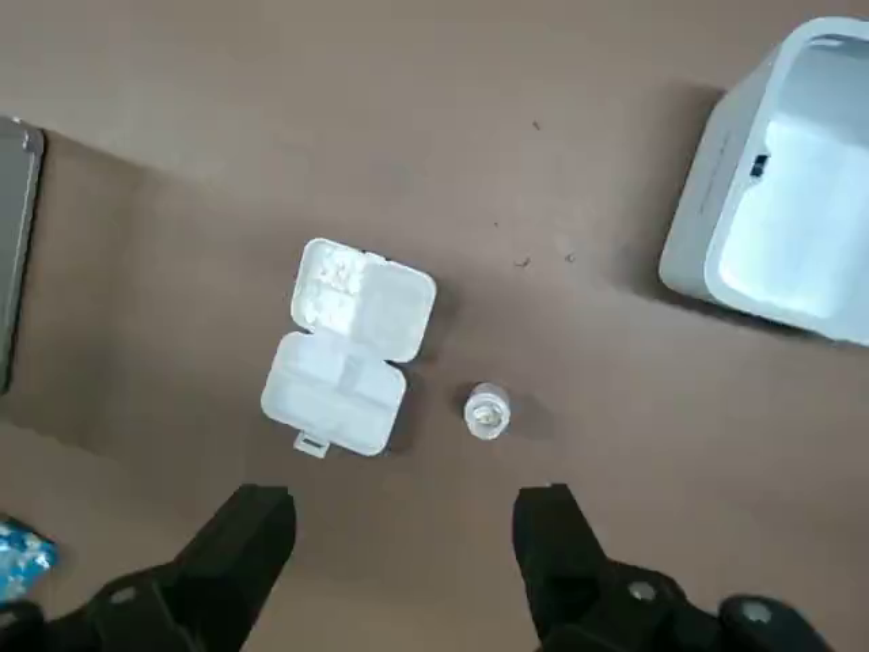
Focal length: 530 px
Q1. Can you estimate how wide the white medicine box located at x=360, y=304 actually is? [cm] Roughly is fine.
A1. 10

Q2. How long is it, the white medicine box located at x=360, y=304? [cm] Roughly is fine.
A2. 17

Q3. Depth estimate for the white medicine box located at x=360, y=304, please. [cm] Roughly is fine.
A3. 41

